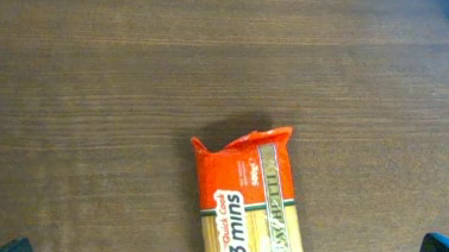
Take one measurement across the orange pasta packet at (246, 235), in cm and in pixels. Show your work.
True size ≈ 8.0 cm
Opposite edges: (205, 241), (298, 229)
Size in the image = sqrt((298 - 205)^2 + (241 - 229)^2) = 94 px
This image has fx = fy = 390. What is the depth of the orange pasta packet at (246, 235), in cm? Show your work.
Depth = focal length * true size / size in the image = 390 * 8.0 / 94 = 33.2 cm
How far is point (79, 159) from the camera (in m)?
0.363
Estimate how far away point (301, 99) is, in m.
0.394
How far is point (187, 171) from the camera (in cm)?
36.8
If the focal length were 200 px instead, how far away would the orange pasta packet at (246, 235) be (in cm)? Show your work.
Depth = focal length * true size / size in the image = 200 * 8.0 / 94 = 17.0 cm
